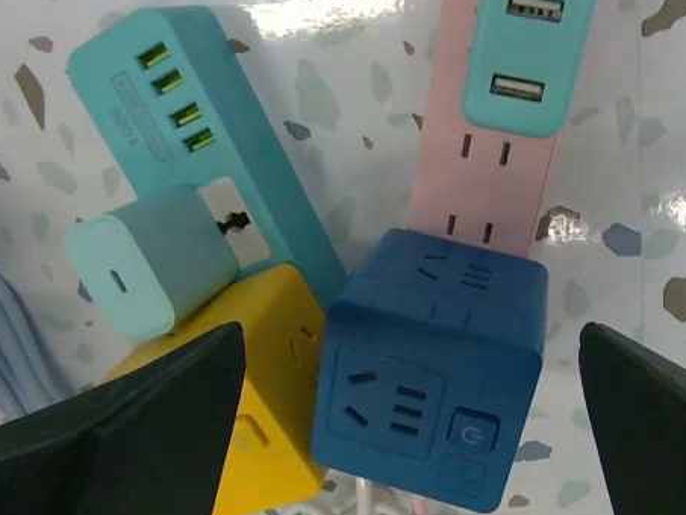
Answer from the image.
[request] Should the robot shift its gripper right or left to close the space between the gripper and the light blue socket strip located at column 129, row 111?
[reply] left
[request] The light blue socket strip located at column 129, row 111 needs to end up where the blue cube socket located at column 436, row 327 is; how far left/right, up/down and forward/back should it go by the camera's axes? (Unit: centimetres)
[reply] right: 10.8 cm, then down: 7.1 cm, then back: 5.7 cm
